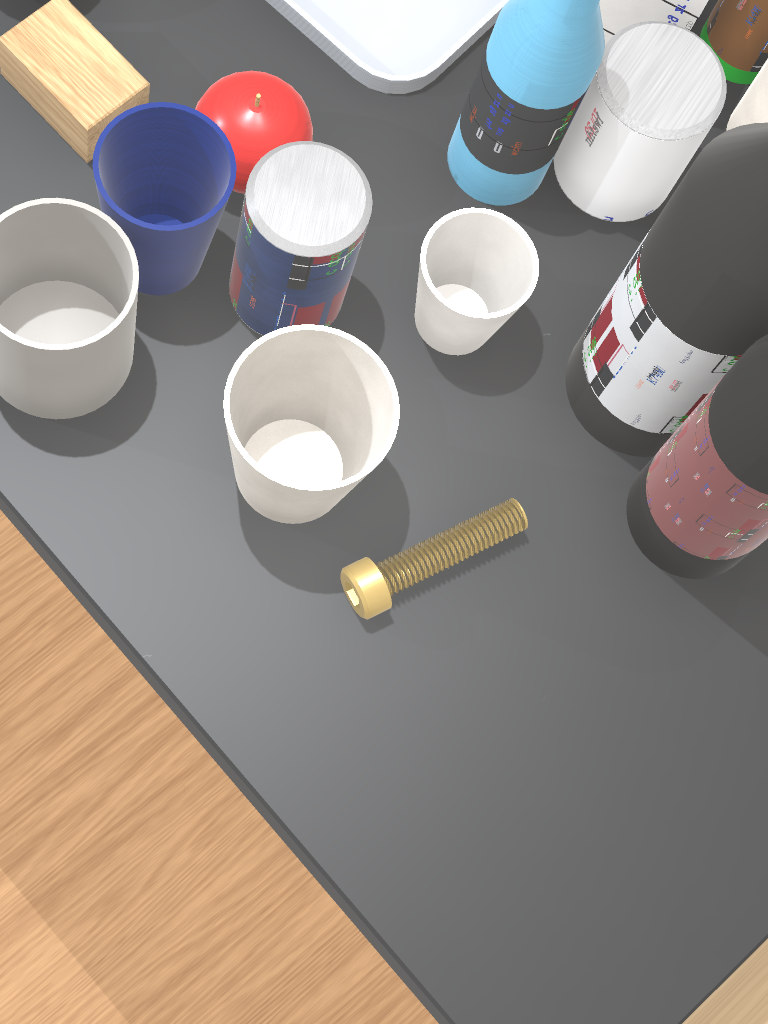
Work out how far point (218, 507) is from point (655, 54). I need it in centimeters. Format: JSON
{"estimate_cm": 35}
Distance of the block seen at (70, 74) from the lens? I need it in centimeters. Format: JSON
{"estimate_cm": 107}
is the bolt seen at (428, 557) closer than 70 cm to the camera
Format: JSON
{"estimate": false}
Give the depth of point (278, 8) relative to the camera. I need it in centimeters. Format: JSON
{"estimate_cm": 115}
How far apart are the block seen at (70, 74) and the cup seen at (165, 187) in real space, point to point? I need it in centimeters. Format: JSON
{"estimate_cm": 8}
Say the depth of the cup seen at (165, 187). I need it in centimeters. Format: JSON
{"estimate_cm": 107}
please estimate depth for point (82, 84)
I need it in centimeters. Format: JSON
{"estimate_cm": 107}
I'd like the distance from the camera to point (734, 367). I need it in centimeters. Format: JSON
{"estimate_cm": 92}
